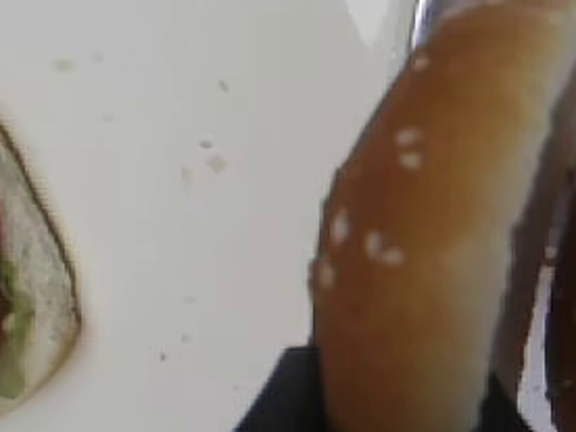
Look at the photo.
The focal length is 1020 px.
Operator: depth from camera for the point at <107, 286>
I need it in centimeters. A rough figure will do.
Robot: The depth is 26 centimeters.
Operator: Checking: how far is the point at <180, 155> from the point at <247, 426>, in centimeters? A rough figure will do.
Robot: That's roughly 15 centimeters.
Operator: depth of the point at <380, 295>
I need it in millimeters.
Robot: Estimated at 93 millimeters.
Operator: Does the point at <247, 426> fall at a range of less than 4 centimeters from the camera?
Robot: No.
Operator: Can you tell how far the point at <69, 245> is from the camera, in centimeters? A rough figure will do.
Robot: Roughly 26 centimeters.
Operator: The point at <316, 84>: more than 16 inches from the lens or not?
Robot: No.
